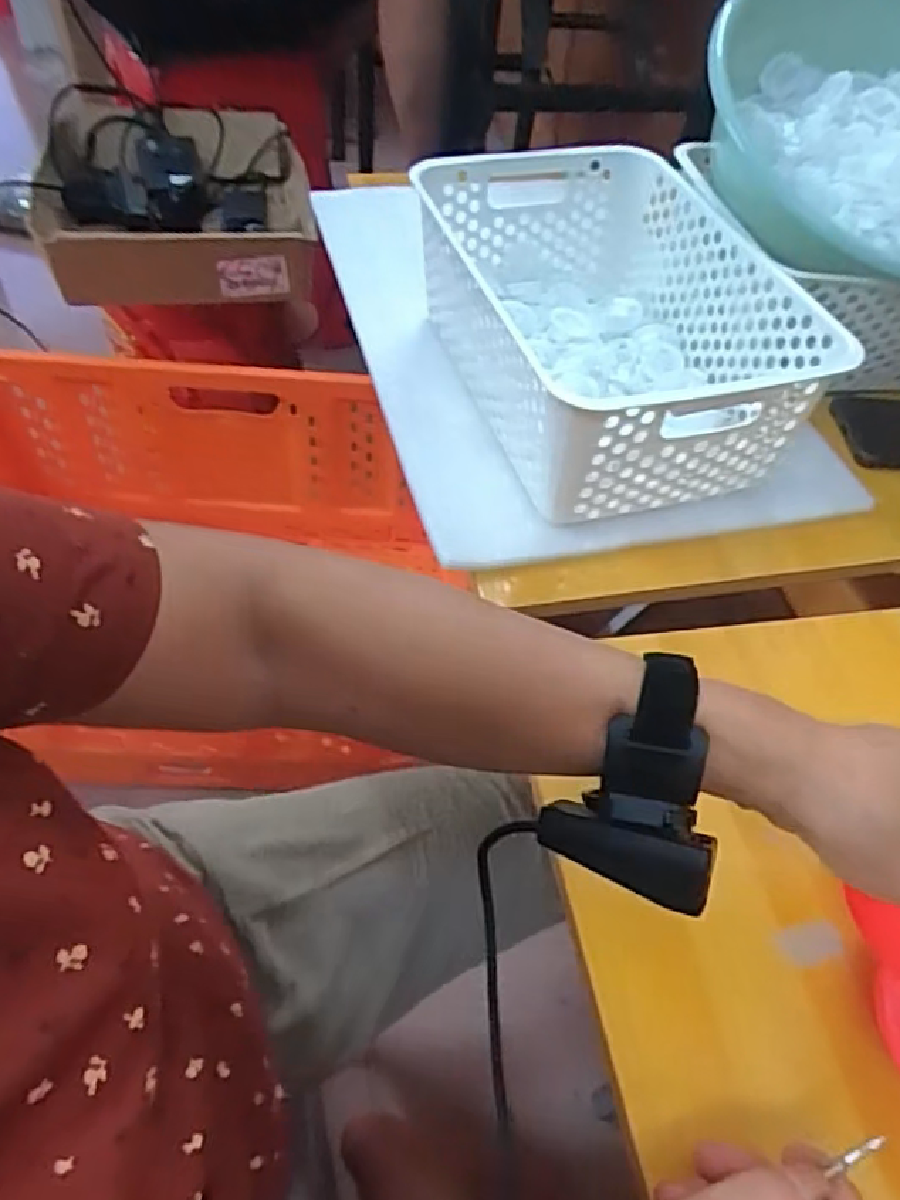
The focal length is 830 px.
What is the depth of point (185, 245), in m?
0.933
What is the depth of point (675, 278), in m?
0.541
